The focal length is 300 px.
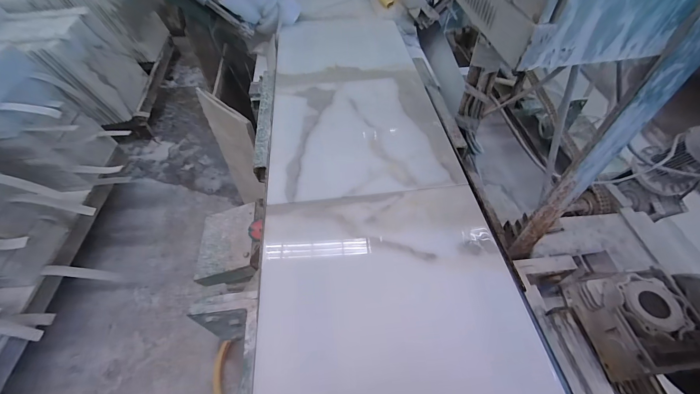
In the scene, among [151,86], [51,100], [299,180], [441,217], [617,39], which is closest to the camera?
[617,39]

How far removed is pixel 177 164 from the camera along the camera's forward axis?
179.0 cm

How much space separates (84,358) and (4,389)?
20.6 cm

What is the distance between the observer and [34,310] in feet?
3.560

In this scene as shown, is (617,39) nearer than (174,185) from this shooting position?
Yes

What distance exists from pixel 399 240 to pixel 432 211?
0.338 feet

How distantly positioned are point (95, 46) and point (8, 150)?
81.0cm

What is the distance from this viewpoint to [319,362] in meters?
0.482

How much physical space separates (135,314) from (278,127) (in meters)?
1.075

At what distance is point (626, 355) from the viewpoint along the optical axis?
433 mm

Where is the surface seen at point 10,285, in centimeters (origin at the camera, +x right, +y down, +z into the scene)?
(-124.7, 32.3, 110.2)

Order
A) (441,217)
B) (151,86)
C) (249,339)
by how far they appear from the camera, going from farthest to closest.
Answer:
(151,86), (441,217), (249,339)

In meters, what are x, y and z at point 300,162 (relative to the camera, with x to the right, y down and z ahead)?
(-0.120, -0.085, 0.734)

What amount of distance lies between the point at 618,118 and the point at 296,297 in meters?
0.530

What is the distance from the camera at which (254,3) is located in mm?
1111

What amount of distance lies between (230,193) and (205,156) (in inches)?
14.28

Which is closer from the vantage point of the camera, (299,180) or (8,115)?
(299,180)

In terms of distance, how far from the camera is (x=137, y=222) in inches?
61.09

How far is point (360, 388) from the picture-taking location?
0.471 metres

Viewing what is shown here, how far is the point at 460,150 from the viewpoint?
2.532ft

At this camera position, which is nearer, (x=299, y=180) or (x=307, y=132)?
(x=299, y=180)

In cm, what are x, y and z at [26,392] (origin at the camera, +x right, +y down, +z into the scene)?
(-112.9, 68.3, 104.9)

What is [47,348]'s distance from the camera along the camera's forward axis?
1.107 metres
